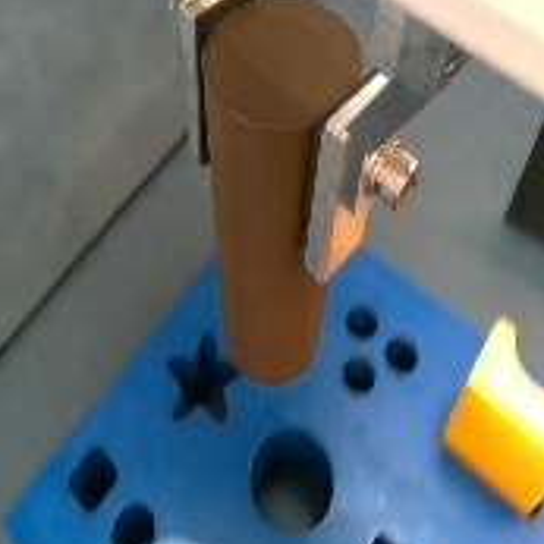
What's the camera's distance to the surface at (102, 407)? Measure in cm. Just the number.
27.2
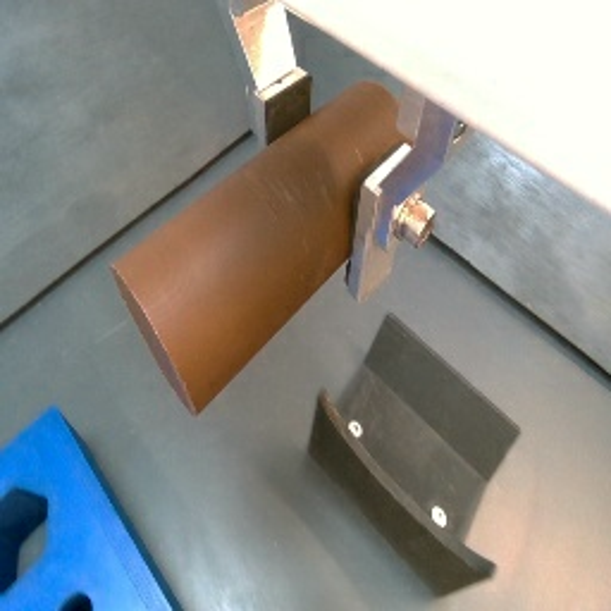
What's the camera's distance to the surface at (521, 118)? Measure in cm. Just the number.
6.2
